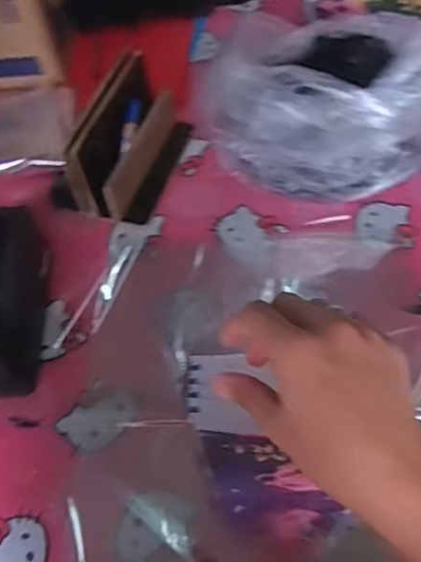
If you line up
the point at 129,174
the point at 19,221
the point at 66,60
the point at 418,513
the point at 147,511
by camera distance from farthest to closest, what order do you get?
1. the point at 66,60
2. the point at 129,174
3. the point at 19,221
4. the point at 147,511
5. the point at 418,513

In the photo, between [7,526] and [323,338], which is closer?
[323,338]

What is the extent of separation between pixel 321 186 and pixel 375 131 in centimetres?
9.5

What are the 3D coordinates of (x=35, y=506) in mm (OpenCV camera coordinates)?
(-178, 230, 591)

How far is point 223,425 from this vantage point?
0.42 metres

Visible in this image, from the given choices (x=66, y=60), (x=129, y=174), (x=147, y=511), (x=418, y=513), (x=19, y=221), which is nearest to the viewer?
(x=418, y=513)

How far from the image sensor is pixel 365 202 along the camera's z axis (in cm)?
78.7

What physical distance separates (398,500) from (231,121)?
0.53 metres

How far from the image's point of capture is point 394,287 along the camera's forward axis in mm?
704

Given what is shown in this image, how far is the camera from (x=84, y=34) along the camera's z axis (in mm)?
1035

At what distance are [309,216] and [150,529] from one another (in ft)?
1.47

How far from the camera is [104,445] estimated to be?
0.62 meters

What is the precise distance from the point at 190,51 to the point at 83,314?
546mm

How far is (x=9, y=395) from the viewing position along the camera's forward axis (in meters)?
0.67

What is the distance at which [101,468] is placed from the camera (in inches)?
23.67

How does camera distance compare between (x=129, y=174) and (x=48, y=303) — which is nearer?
(x=48, y=303)

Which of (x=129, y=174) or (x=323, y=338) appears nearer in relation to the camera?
(x=323, y=338)

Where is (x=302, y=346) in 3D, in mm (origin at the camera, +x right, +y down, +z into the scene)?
(46, 33, 290)

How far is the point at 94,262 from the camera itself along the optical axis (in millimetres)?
767

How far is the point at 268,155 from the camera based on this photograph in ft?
2.43

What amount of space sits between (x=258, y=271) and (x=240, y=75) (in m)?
0.23

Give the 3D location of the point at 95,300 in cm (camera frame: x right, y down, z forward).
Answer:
(-14.0, 2.5, 72.6)

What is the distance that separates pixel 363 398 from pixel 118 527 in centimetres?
37.7
